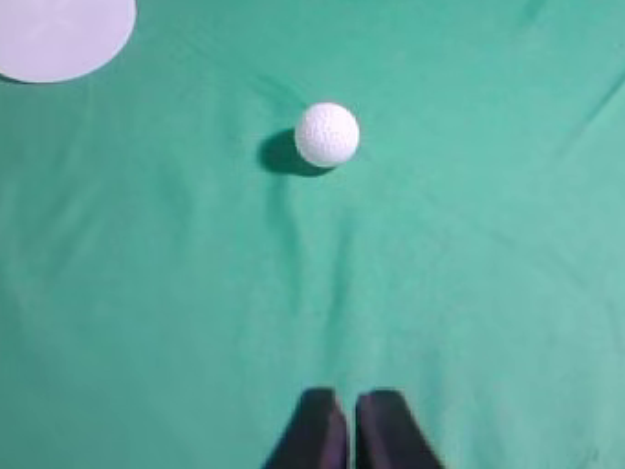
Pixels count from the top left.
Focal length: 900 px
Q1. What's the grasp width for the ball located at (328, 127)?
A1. 1.5 in

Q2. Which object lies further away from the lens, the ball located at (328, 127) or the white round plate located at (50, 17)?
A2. The white round plate

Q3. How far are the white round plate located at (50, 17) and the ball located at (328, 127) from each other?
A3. 10.0 in

